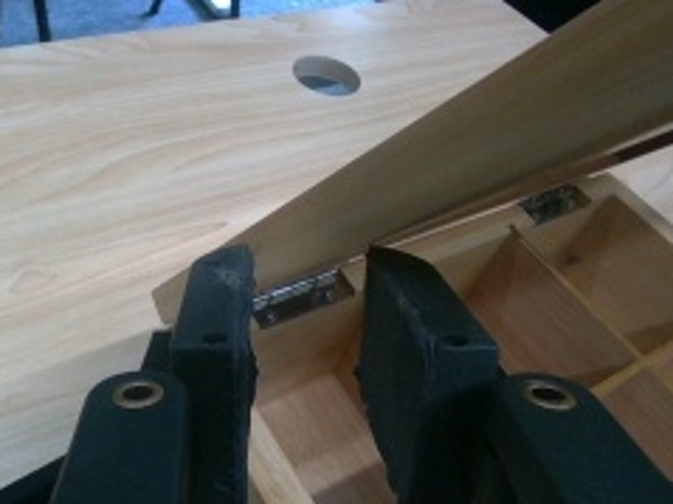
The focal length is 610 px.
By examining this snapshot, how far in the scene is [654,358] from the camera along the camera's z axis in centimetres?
23.5

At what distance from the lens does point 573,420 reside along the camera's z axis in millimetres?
71

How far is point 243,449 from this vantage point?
8.0cm

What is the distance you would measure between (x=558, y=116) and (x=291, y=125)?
33.4 centimetres

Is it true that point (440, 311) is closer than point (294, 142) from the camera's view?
Yes

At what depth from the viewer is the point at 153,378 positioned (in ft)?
0.23

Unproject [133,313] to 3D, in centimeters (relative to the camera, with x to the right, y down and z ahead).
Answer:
(-9.3, 2.8, 27.0)

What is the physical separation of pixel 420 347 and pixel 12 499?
51 mm

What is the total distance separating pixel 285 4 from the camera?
173.8 centimetres

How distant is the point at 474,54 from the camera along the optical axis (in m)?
0.52

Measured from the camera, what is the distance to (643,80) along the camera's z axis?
6.8 centimetres

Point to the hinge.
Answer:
(299,291)

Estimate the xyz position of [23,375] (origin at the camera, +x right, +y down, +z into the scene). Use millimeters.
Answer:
(-129, 51, 236)

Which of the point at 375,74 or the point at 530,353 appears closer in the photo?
the point at 530,353

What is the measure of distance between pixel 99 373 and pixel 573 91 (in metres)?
0.23

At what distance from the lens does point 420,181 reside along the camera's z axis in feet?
0.30

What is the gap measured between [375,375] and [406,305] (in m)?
0.02

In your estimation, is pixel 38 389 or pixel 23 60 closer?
pixel 38 389
